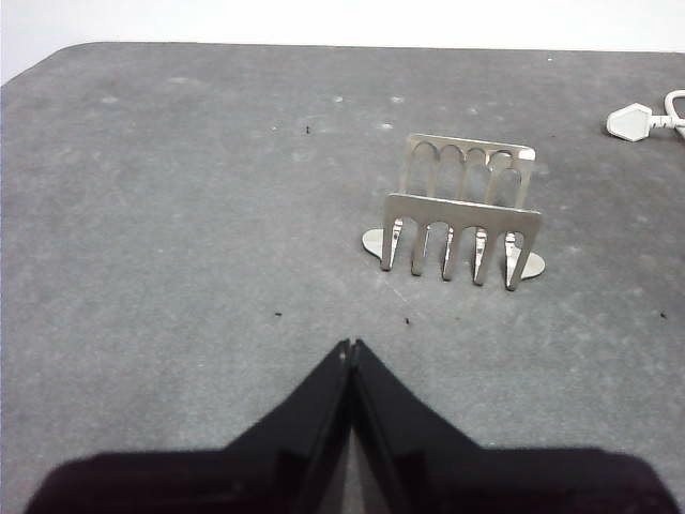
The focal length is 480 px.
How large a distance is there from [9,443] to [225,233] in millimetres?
164

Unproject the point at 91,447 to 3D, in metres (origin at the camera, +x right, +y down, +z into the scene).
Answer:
(-0.109, 0.080, 0.205)

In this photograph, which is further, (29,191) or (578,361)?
(29,191)

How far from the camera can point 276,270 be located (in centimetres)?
29.6

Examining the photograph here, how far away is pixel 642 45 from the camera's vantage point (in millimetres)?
691

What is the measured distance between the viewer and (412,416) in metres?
0.090

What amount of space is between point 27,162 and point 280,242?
0.240 meters

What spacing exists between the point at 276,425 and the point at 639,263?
299mm

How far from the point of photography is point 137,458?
0.057 m

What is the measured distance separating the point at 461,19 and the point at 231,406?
0.631 meters

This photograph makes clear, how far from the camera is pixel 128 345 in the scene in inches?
9.78

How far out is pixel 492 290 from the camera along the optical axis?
0.287 m

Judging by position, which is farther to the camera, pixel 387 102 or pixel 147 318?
pixel 387 102

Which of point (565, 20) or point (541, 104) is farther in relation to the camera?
point (565, 20)

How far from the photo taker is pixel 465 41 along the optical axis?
68.7 cm

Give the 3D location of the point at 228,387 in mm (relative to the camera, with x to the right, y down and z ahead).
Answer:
(-58, 61, 230)

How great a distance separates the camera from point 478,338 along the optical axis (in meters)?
0.257
